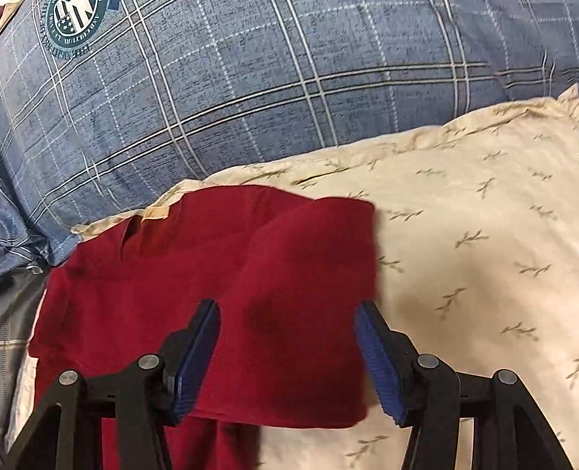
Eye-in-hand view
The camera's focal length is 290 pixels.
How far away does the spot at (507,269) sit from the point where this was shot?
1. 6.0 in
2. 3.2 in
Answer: 1
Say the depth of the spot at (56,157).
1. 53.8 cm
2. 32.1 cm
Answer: 2
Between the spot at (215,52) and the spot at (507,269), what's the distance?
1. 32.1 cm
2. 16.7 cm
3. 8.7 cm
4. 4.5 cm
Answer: 1
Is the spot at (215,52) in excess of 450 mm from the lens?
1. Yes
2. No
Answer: 2
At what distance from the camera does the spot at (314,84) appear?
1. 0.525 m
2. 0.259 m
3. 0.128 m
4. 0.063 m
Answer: 2
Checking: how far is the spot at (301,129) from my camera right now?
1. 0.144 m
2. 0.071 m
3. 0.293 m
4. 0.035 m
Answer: 3
